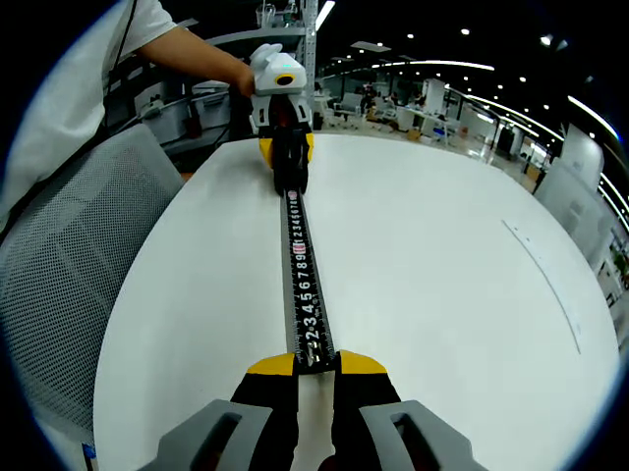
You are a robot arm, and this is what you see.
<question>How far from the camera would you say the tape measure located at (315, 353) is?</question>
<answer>11.3 cm, roughly.</answer>
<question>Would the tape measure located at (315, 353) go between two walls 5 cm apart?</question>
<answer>yes</answer>
